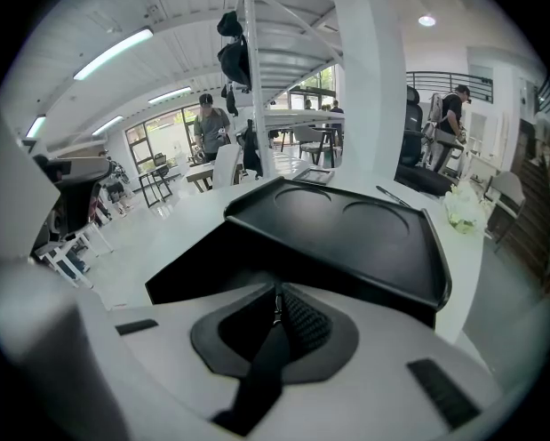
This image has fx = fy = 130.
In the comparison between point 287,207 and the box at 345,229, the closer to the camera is the box at 345,229.
